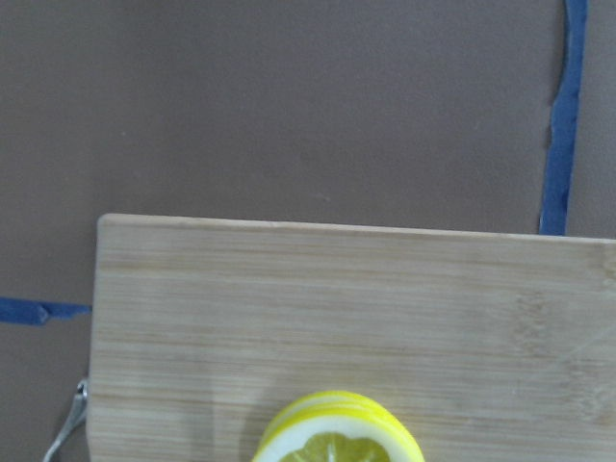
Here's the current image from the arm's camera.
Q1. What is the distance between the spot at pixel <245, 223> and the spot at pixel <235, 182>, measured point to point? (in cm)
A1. 2.5 centimetres

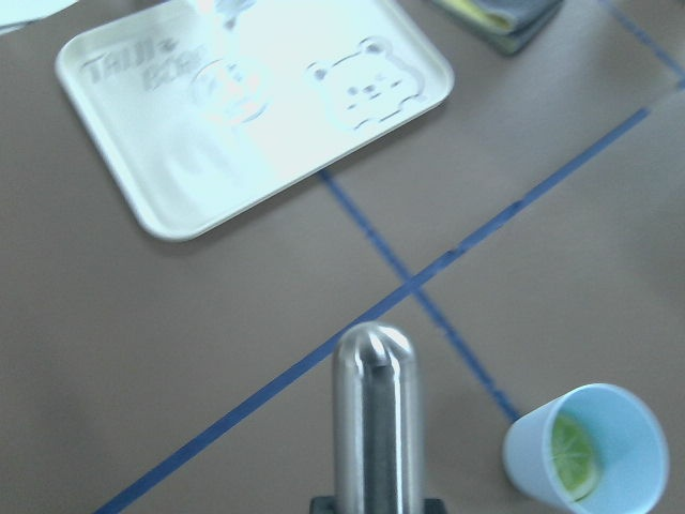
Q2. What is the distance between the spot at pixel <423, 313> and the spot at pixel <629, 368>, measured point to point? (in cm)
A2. 17.6 centimetres

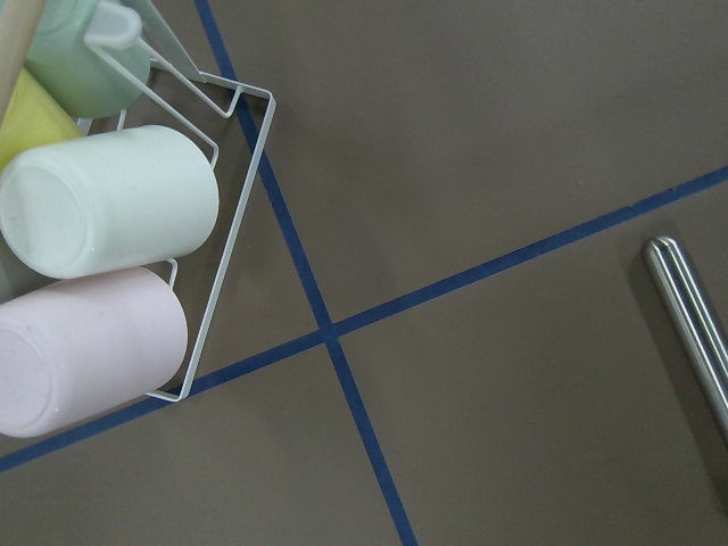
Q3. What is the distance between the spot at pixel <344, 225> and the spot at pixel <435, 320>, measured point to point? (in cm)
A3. 9.5 centimetres

